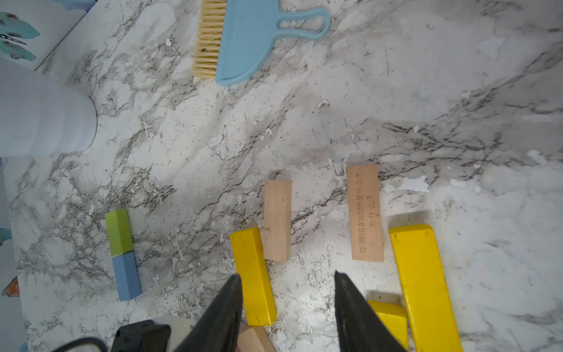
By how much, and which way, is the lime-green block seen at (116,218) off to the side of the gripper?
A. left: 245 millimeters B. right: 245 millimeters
A. left: 245 millimeters
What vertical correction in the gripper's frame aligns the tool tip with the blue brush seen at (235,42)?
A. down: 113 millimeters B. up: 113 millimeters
B. up: 113 millimeters
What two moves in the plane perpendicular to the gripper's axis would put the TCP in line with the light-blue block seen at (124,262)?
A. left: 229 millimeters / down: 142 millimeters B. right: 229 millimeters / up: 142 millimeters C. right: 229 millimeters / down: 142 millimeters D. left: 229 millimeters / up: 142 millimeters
A. left: 229 millimeters / down: 142 millimeters
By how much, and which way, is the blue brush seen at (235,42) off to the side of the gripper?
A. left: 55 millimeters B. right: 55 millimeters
A. left: 55 millimeters
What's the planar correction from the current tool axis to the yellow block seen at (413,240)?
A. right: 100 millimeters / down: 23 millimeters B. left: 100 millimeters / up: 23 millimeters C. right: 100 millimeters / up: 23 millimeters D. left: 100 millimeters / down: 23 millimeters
A. right: 100 millimeters / down: 23 millimeters
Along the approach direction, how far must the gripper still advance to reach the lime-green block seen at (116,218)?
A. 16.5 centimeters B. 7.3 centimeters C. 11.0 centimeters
A. 16.5 centimeters
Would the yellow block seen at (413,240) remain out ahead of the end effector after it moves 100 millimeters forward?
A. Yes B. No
B. No
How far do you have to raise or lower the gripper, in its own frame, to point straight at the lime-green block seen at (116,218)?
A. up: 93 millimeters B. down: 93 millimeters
B. down: 93 millimeters
